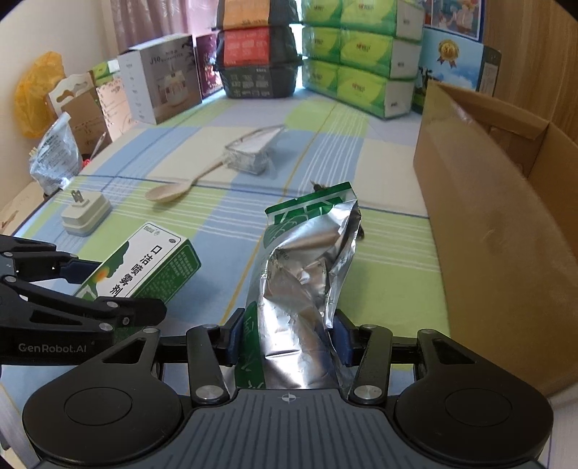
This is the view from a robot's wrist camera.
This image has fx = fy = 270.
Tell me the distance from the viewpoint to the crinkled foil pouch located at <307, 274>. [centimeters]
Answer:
13.4
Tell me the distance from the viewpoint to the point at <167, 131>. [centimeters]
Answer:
45.9
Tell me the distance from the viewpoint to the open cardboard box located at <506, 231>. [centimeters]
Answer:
11.5
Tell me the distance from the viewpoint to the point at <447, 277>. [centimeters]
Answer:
20.2
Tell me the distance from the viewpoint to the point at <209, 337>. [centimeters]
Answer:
9.4
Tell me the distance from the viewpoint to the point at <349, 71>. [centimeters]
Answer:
43.7
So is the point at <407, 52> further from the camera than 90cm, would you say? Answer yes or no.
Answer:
No.
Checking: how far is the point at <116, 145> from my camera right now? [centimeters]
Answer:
44.1
